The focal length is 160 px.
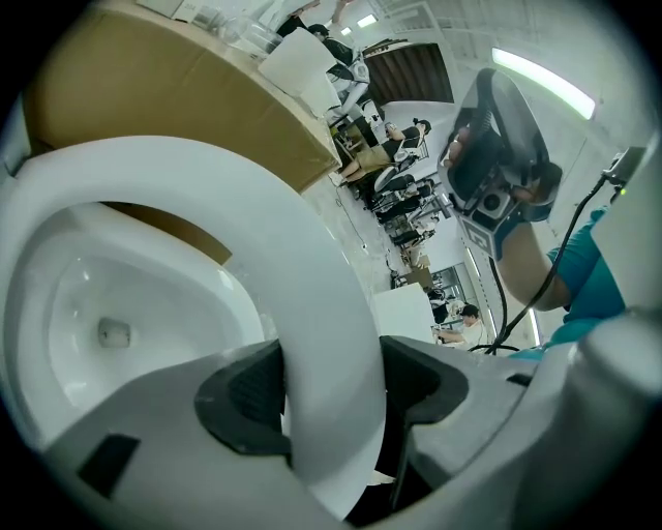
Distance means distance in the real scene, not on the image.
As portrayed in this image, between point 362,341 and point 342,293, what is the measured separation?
2.6 centimetres

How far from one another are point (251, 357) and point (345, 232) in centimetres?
186.1

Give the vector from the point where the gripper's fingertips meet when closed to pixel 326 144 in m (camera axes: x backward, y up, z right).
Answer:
(-0.080, 0.221, -0.018)

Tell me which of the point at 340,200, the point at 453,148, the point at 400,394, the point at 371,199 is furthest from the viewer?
the point at 371,199

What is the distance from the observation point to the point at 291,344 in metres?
0.072

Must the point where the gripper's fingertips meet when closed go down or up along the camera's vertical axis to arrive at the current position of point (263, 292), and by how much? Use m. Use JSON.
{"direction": "up", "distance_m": 0.039}

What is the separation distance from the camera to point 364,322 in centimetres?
7.4

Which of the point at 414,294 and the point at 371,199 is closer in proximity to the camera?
the point at 414,294

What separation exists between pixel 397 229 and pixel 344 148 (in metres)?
2.654

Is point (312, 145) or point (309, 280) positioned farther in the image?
point (312, 145)

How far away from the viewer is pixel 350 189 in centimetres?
269.9

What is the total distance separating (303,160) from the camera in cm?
18.8

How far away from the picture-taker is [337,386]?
66mm

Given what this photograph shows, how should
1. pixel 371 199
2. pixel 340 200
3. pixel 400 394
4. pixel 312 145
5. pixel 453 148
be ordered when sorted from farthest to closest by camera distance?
pixel 371 199, pixel 340 200, pixel 312 145, pixel 453 148, pixel 400 394

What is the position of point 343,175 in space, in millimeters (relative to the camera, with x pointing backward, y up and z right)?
(-2451, 1493, 183)

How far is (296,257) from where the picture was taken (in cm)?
7.1

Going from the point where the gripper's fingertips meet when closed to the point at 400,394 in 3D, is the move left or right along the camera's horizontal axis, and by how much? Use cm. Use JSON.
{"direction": "right", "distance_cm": 2.6}

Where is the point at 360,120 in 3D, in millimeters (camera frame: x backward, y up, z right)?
(-1780, 2062, 394)

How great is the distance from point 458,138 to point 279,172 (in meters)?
0.216

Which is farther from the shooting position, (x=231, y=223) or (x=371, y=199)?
(x=371, y=199)

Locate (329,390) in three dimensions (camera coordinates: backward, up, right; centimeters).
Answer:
(-6.6, -6.4, -0.2)

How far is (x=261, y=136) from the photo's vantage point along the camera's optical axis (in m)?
0.145

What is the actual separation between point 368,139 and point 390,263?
7.753ft

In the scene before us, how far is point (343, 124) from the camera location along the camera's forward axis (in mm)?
2048

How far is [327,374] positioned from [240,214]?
0.087 m

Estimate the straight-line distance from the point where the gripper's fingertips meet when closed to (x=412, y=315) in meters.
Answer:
1.814

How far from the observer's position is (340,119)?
197.9cm
